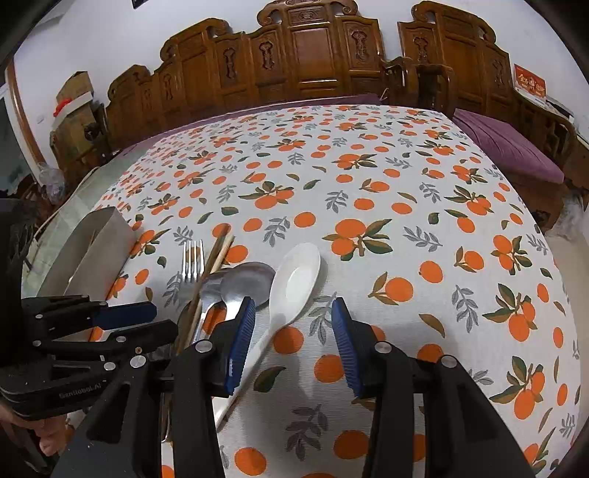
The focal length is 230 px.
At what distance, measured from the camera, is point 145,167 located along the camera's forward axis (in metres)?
0.454

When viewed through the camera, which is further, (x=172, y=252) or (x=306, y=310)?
(x=172, y=252)

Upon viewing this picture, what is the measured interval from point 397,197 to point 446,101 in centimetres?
54.4

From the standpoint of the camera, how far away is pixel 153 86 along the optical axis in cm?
103.7

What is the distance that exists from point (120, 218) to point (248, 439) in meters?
0.272

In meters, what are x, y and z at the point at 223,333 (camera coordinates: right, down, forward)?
(-0.029, 0.036, 0.088)

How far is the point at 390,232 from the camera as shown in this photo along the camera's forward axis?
189 mm

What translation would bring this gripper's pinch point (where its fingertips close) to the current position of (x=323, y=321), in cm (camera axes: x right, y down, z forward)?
(2.0, 1.4, 2.0)

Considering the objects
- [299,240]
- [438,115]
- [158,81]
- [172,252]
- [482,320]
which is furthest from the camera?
[158,81]

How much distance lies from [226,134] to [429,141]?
1.359 ft

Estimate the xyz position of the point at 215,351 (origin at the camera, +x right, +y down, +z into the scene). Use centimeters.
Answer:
(-2.9, 3.9, 7.5)

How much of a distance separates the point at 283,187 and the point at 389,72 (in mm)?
822

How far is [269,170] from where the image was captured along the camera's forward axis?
0.967 ft

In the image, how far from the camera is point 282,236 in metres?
0.208

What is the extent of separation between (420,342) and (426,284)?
0.152 feet

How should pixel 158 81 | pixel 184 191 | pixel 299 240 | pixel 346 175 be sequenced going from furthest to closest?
pixel 158 81 → pixel 184 191 → pixel 346 175 → pixel 299 240

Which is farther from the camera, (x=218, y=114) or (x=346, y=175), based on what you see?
(x=218, y=114)

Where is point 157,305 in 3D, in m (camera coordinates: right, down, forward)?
(-0.126, 0.053, 0.179)

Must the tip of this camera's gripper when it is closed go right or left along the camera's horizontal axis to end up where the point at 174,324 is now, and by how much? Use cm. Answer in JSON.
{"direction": "left", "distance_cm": 8.8}

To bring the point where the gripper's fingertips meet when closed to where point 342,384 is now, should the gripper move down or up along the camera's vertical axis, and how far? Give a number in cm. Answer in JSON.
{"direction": "down", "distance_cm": 4.7}

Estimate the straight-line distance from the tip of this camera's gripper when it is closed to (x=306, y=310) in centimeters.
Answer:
3.0

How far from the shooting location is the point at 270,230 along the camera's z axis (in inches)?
8.52

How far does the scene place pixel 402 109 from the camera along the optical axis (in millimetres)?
425

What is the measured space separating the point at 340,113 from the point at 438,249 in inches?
15.65

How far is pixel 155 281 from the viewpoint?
0.655ft

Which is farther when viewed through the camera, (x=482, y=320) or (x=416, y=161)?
(x=416, y=161)

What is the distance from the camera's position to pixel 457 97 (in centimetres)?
40.0
